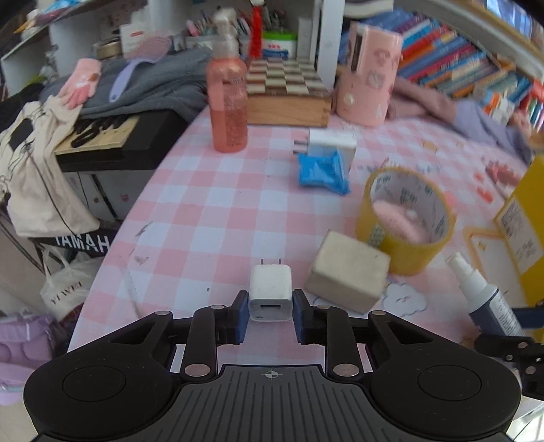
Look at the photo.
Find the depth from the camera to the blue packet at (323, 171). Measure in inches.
9.5 in
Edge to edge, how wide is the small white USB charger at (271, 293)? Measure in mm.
23 mm
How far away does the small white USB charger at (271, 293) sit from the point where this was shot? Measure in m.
0.133 m
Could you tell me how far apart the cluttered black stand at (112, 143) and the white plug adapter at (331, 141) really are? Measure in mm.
288 mm
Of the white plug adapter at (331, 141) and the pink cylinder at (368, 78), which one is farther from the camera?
The pink cylinder
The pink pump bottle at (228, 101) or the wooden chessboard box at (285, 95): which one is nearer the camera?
The pink pump bottle
